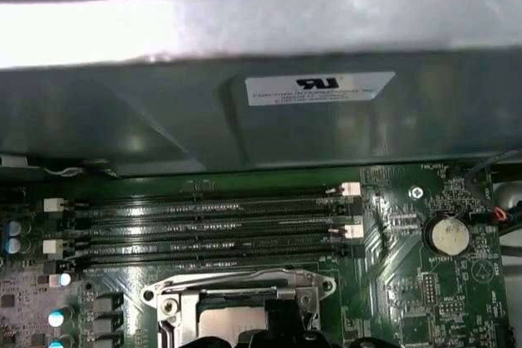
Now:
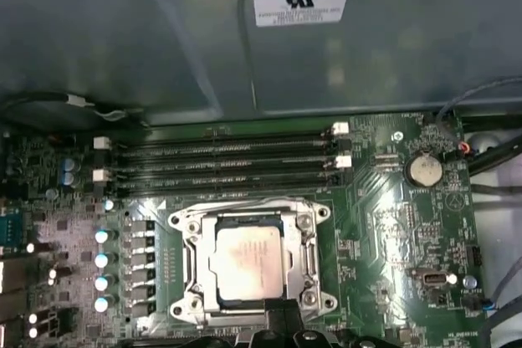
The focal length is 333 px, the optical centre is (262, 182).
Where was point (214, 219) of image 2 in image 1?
[196, 297]
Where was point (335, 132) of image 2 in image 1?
[343, 193]
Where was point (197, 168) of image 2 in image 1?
[175, 231]
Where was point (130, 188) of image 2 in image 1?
[92, 255]
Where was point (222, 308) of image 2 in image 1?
out of view
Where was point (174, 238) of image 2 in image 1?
[147, 317]
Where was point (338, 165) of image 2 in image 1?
[348, 234]
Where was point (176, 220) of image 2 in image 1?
[150, 295]
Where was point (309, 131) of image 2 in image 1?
[311, 188]
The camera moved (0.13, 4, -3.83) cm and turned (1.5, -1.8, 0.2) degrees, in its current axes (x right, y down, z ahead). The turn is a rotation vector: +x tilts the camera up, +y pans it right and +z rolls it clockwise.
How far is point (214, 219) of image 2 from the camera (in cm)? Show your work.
In image 1: (196, 297)
Lens distortion: small
With the camera's turn undone = (196, 297) rotated by (-1.5, 1.8, -0.2) degrees = (207, 306)
Parallax in y = 306 - 219 = 87 px
Pixels from centre = 306 - 182 = 124 px
Depth = (focal length * move down - pixels from centre * move ahead) / parallax = (333 * 4 - 124 * (-3.83)) / 87 = (1332 - (-474.92)) / 87 = 1806.92 / 87 = 20.8 cm
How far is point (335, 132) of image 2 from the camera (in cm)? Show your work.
In image 1: (343, 193)
Lens distortion: small
With the camera's turn undone = (343, 193) rotated by (-1.5, 1.8, -0.2) degrees = (354, 202)
Parallax in y = 202 - 132 = 70 px
Pixels from centre = 202 - 182 = 20 px
Depth = (focal length * move down - pixels from centre * move ahead) / parallax = (333 * 4 - 20 * (-3.83)) / 70 = (1332 - (-76.6)) / 70 = 1408.6 / 70 = 20.1 cm
